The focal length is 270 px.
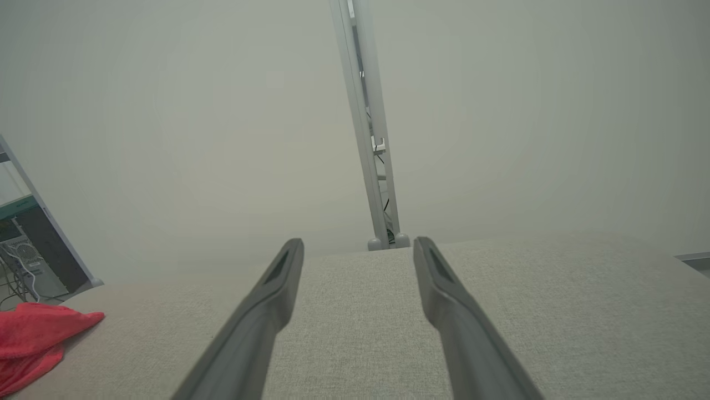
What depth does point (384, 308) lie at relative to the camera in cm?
31.2

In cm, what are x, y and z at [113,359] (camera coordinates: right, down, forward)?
(-28.8, 16.5, 31.7)

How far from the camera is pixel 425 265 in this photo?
0.306 feet

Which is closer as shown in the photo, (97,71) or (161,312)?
(161,312)

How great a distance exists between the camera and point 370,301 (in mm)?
328

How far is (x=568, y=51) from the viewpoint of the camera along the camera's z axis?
52.0cm

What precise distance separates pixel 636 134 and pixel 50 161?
145.3 cm

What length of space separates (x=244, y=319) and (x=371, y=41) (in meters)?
0.631

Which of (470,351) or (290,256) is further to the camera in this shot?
(290,256)

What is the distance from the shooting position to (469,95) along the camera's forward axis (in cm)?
57.8

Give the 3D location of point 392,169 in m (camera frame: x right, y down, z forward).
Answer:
(0.093, -0.127, 0.668)

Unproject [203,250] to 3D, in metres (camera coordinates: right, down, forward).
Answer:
(-0.444, 0.085, 0.803)

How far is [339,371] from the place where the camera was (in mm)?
247

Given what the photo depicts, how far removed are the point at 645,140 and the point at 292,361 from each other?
0.818 m

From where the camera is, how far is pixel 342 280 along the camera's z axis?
0.384 meters

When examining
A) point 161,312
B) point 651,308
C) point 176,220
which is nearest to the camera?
point 651,308

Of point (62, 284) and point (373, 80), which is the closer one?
point (373, 80)

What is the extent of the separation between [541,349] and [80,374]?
49.3 centimetres

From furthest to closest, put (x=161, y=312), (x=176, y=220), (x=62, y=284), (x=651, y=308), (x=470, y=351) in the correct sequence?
(x=62, y=284)
(x=176, y=220)
(x=161, y=312)
(x=651, y=308)
(x=470, y=351)

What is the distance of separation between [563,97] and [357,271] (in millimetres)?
563

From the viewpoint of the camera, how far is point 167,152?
2.255 ft

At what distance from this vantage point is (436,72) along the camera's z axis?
1.860 ft

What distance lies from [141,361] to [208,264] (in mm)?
552
